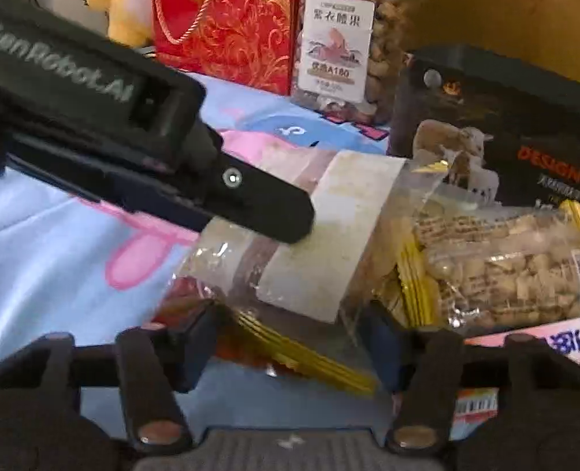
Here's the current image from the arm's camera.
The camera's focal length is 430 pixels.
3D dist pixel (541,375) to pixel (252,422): 9.5 centimetres
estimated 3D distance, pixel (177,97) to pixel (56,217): 17.9 centimetres
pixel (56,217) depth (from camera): 21.7 centimetres
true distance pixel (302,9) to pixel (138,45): 29.0 centimetres
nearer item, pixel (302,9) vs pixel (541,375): pixel (541,375)
